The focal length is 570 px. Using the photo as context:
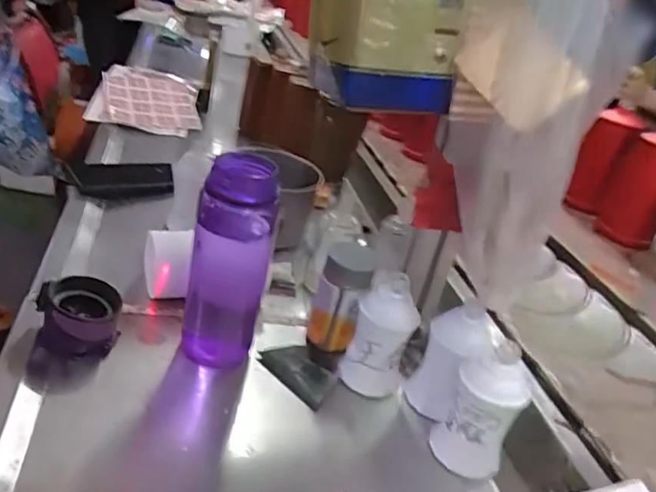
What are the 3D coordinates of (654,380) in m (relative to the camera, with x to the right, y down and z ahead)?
(0.339, 0.140, 0.616)

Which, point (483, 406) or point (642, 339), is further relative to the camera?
point (642, 339)

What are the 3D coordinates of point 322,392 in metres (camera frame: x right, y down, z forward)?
(-0.005, 0.138, 0.536)

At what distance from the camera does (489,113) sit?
1.493ft

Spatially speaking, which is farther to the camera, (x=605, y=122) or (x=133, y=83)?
(x=133, y=83)

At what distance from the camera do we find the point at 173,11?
1.985 m

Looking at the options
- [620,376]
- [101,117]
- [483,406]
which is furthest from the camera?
[101,117]

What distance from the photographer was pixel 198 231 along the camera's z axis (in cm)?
48.9

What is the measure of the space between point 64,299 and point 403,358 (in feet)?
1.127

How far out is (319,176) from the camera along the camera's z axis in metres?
0.785

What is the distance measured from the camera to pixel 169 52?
5.737 ft

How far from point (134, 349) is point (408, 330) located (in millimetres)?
259

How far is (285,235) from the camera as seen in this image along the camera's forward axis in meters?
0.752

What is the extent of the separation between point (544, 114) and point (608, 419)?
300 mm

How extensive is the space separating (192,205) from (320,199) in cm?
24.7

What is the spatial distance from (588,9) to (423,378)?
0.335 m

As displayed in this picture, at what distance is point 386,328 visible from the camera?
0.517 metres

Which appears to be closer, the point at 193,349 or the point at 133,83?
the point at 193,349

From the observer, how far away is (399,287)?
51.4 centimetres

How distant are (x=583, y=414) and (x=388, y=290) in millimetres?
214

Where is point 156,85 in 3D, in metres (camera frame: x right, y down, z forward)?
(-0.347, -0.323, 1.120)

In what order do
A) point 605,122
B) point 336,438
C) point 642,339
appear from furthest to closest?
1. point 605,122
2. point 642,339
3. point 336,438

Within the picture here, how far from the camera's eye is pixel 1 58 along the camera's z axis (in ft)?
4.039
